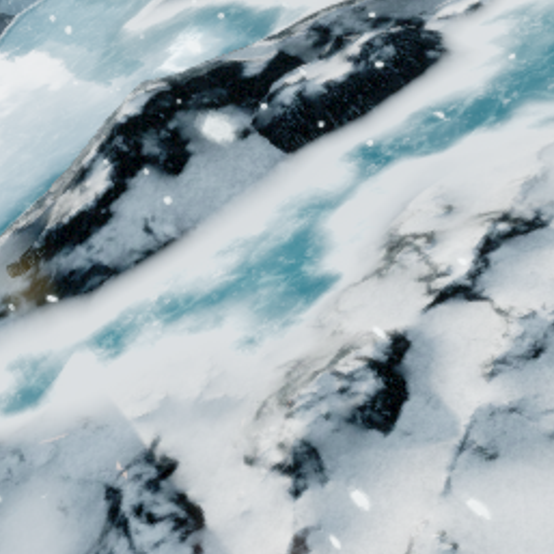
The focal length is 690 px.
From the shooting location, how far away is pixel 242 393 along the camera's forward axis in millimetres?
5147

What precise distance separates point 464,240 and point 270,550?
2644 mm

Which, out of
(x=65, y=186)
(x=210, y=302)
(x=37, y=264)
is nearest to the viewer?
(x=210, y=302)

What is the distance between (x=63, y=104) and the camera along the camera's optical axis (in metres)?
14.0

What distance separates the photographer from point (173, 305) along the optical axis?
6.80 m

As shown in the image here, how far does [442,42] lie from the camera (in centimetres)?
855

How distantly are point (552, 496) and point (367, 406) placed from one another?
1087 millimetres

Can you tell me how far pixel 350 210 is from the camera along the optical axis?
6908mm

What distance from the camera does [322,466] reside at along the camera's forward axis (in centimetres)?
425

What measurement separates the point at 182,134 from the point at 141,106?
2.36 ft

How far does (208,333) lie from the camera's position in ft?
20.0

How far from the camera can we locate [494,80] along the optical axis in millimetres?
7972

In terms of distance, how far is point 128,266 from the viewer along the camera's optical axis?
7222 millimetres

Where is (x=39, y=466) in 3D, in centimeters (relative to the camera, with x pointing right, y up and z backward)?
(-189, -152, -517)

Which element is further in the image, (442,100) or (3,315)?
(442,100)

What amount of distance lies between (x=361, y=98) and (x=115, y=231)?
288 centimetres

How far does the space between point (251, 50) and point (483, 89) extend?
10.1 feet

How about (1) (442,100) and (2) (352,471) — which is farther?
(1) (442,100)

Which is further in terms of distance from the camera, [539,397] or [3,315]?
[3,315]

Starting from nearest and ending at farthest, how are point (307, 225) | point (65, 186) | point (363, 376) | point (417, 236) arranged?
1. point (363, 376)
2. point (417, 236)
3. point (307, 225)
4. point (65, 186)

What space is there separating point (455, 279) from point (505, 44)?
13.9 feet

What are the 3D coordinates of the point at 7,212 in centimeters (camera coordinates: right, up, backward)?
(-432, 106, -1077)

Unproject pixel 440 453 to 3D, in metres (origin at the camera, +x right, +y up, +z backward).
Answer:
(0.90, -1.03, -4.14)
